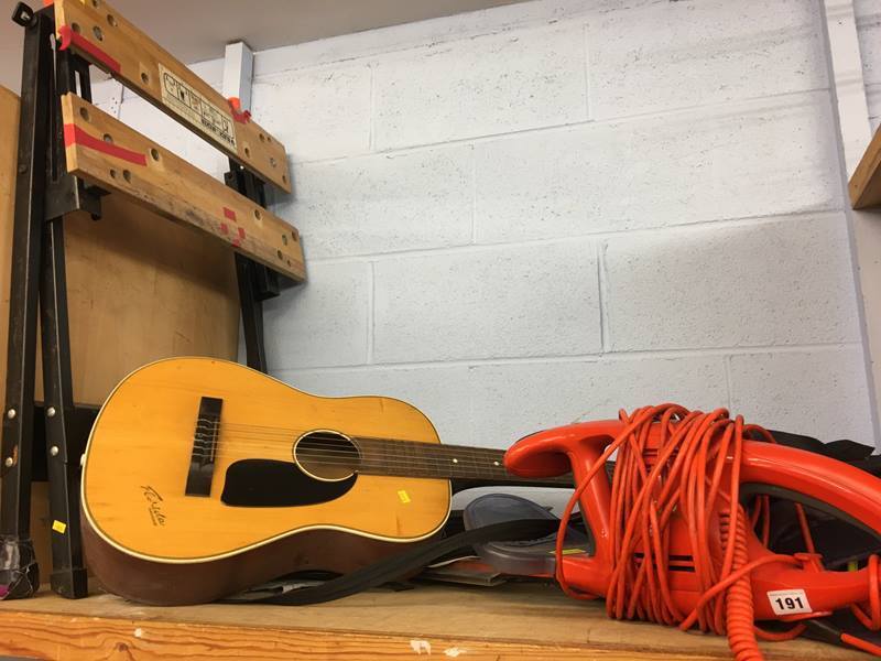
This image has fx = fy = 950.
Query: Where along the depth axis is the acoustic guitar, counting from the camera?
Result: about 1.23m
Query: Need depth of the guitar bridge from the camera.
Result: about 1.21m
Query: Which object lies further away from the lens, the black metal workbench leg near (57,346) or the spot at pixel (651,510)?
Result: the black metal workbench leg near (57,346)
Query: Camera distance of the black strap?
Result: about 1.18m
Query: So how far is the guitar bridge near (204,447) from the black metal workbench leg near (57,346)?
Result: about 0.26m
